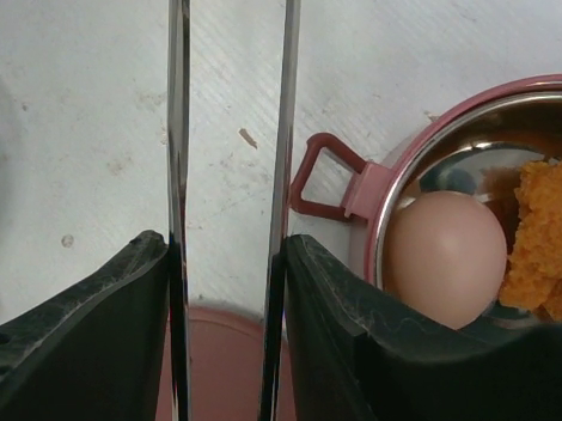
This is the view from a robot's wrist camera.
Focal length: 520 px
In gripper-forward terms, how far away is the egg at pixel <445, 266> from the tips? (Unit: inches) about 0.9 inches
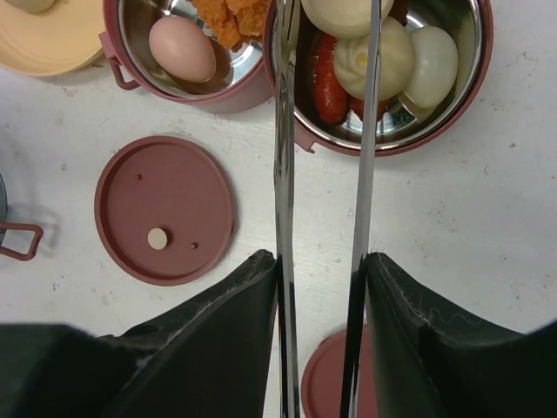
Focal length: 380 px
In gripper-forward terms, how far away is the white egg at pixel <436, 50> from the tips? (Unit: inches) about 7.1 inches
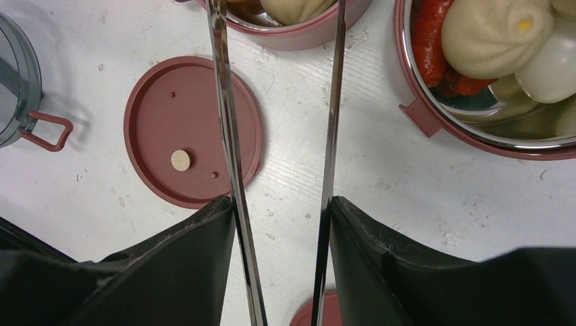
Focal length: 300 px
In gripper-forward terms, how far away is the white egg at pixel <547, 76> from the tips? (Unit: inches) about 2.9 inches
